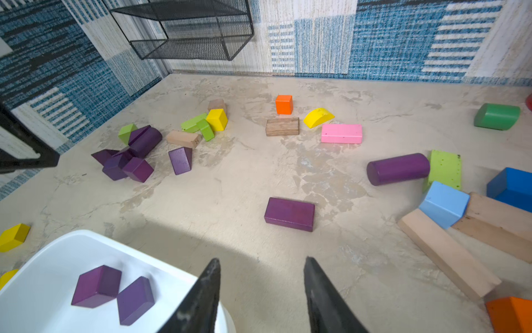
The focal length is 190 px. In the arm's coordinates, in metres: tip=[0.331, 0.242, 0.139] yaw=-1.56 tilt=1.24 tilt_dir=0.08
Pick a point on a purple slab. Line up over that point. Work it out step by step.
Purple slab: at (287, 213)
Spot straight below the gripper: (288, 315)
Gap right in the image ≈ 0.008 m
Gap up in the image ≈ 0.093 m
Image right, in the arm's axes = (cos(yaw), sin(yaw)) = (cos(-1.56), sin(-1.56)) = (0.011, -1.000)
Image up, in the arm's axes = (-sin(yaw), cos(yaw)) = (1.000, 0.011)
Move = gap right × image right + gap up × image up = 0.008 × (0.011, -1.000) + 0.093 × (1.000, 0.011) = (0.093, -0.007) m
New position = tip + move = (0.331, 0.242) + (0.093, -0.007) = (0.424, 0.235) m
Length of the move = √(0.093² + (-0.007)²) = 0.093 m
Lined up before the move (within 0.02 m)? 0.093 ≥ 0.02, so no
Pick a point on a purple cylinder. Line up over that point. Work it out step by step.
Purple cylinder: at (398, 169)
Spot straight below the gripper: (288, 315)
Gap right in the image ≈ 0.147 m
Gap up in the image ≈ 0.126 m
Image right, in the arm's axes = (cos(yaw), sin(yaw)) = (cos(-1.56), sin(-1.56)) = (0.011, -1.000)
Image up, in the arm's axes = (-sin(yaw), cos(yaw)) = (1.000, 0.011)
Move = gap right × image right + gap up × image up = 0.147 × (0.011, -1.000) + 0.126 × (1.000, 0.011) = (0.128, -0.146) m
New position = tip + move = (0.331, 0.242) + (0.128, -0.146) = (0.459, 0.096) m
Length of the move = √(0.128² + (-0.146)²) = 0.194 m
Lined up before the move (within 0.02 m)? 0.194 ≥ 0.02, so no
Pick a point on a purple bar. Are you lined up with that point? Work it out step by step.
Purple bar: at (137, 169)
Spot straight below the gripper: (288, 315)
Gap right in the image ≈ -0.239 m
Gap up in the image ≈ 0.190 m
Image right, in the arm's axes = (cos(yaw), sin(yaw)) = (cos(-1.56), sin(-1.56)) = (0.011, -1.000)
Image up, in the arm's axes = (-sin(yaw), cos(yaw)) = (1.000, 0.011)
Move = gap right × image right + gap up × image up = -0.239 × (0.011, -1.000) + 0.190 × (1.000, 0.011) = (0.187, 0.241) m
New position = tip + move = (0.331, 0.242) + (0.187, 0.241) = (0.518, 0.483) m
Length of the move = √(0.187² + 0.241²) = 0.305 m
Lined up (within 0.02 m)? 0.305 ≥ 0.02, so no
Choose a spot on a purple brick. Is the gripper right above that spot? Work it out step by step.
Purple brick: at (98, 282)
Spot straight below the gripper: (288, 315)
Gap right in the image ≈ -0.204 m
Gap up in the image ≈ 0.026 m
Image right, in the arm's axes = (cos(yaw), sin(yaw)) = (cos(-1.56), sin(-1.56)) = (0.011, -1.000)
Image up, in the arm's axes = (-sin(yaw), cos(yaw)) = (1.000, 0.011)
Move = gap right × image right + gap up × image up = -0.204 × (0.011, -1.000) + 0.026 × (1.000, 0.011) = (0.024, 0.204) m
New position = tip + move = (0.331, 0.242) + (0.024, 0.204) = (0.355, 0.446) m
Length of the move = √(0.024² + 0.204²) = 0.205 m
Lined up (within 0.02 m)? 0.205 ≥ 0.02, so no
